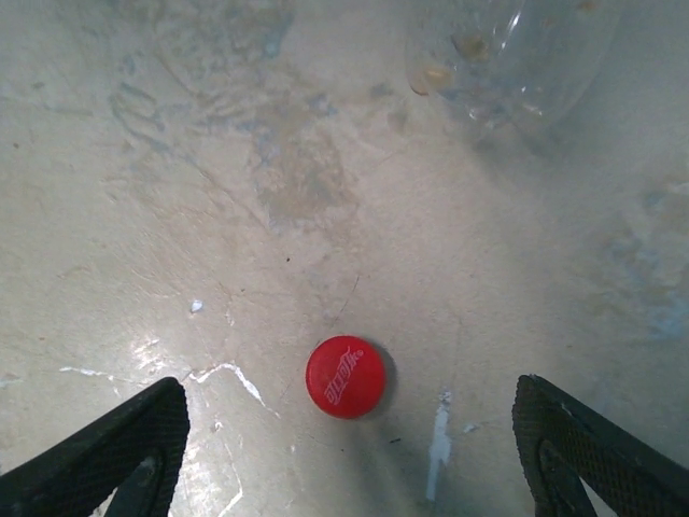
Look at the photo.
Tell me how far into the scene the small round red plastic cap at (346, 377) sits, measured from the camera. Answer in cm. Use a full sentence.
Relative to the camera, the small round red plastic cap at (346, 377) sits at a depth of 15.3 cm.
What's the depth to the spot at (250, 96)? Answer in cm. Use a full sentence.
The camera sees the spot at (250, 96) at a depth of 21.2 cm.
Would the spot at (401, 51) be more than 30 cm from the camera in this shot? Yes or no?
No
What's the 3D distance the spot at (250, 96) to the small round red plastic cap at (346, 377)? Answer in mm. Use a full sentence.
Going straight from the spot at (250, 96) to the small round red plastic cap at (346, 377) covers 146 mm.
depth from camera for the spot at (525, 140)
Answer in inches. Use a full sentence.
Along the camera's viewing axis, the spot at (525, 140) is 7.7 in out.
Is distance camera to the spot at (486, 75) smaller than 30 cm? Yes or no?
Yes
